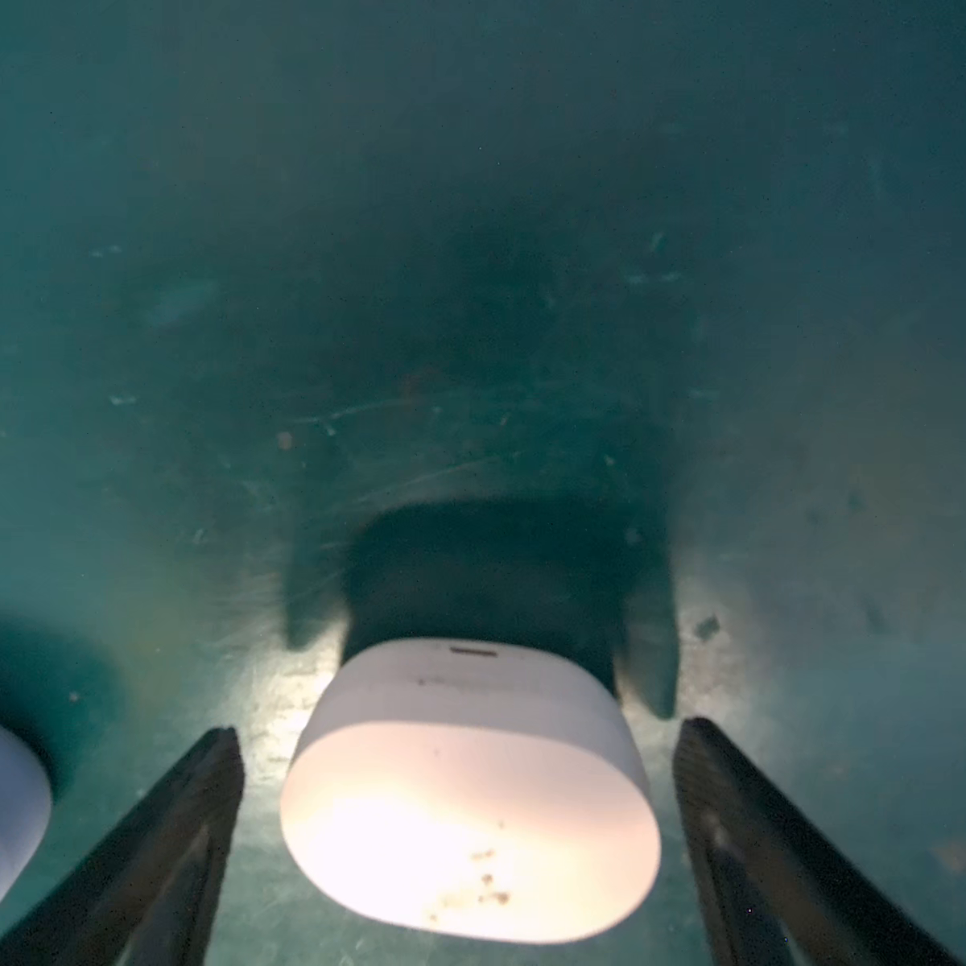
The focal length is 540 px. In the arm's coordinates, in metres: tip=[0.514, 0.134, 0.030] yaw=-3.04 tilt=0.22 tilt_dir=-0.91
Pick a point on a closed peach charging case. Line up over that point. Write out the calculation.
Closed peach charging case: at (470, 794)
Where the gripper would land: (434, 751)
Error right in the picture ≈ 0.006 m
Error up in the picture ≈ 0.004 m
Picture right, in the arm's axes = (cos(yaw), sin(yaw)) = (cos(-3.04), sin(-3.04)) = (-0.995, -0.101)
Picture up, in the arm's axes = (-sin(yaw), cos(yaw)) = (0.101, -0.995)
Move = error right × picture right + error up × picture up = 0.006 × (-0.995, -0.101) + 0.004 × (0.101, -0.995) = (-0.006, -0.005) m
New position = tip + move = (0.514, 0.134) + (-0.006, -0.005) = (0.508, 0.129) m
Distance to move = √((-0.006)² + (-0.005)²) = 0.008 m
Lined up before the move (within 0.02 m)? 0.008 < 0.02, so yes
